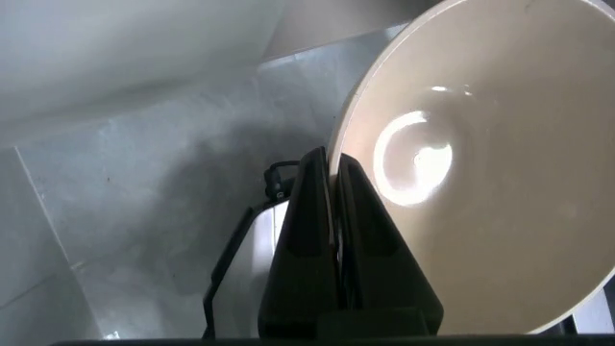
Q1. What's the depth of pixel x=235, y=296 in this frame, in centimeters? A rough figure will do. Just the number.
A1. 45

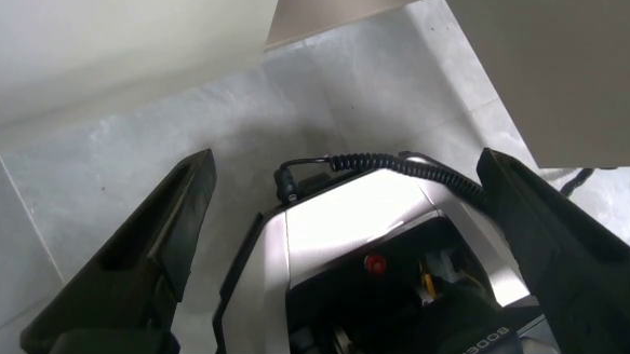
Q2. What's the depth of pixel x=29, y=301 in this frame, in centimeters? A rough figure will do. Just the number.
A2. 51

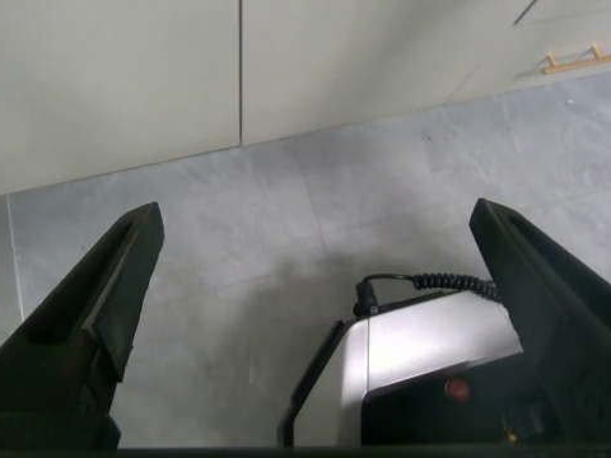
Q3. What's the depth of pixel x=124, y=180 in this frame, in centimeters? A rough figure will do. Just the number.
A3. 77

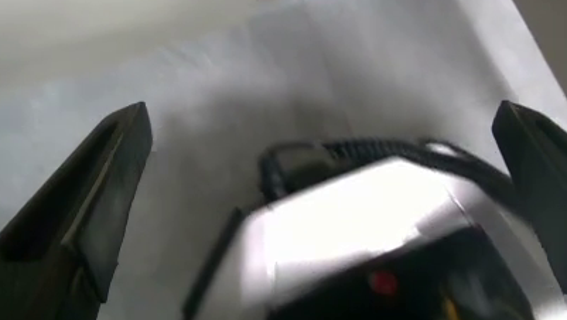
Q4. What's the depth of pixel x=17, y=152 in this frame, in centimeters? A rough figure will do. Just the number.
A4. 62

